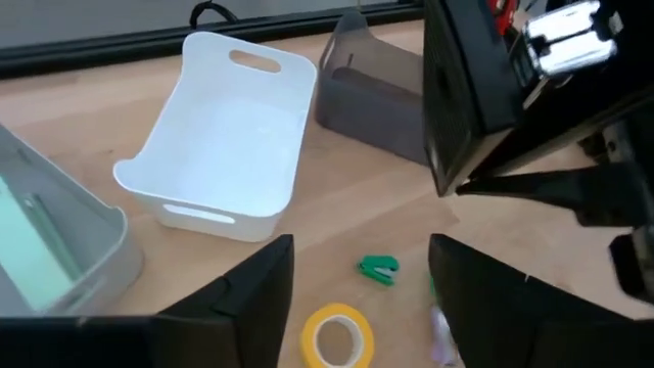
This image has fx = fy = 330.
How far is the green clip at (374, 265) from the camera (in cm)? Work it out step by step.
True size ≈ 3.8 cm
Edge pixels: (360, 261), (396, 273)
Size in the image = √((396 - 360)² + (273 - 261)²) = 38 px
Distance from the camera = focal length × true size / size in the image = 330 × 3.8 / 38 = 33.0 cm
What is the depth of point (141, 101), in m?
0.380
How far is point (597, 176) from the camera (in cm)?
15.6
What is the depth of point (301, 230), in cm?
34.5
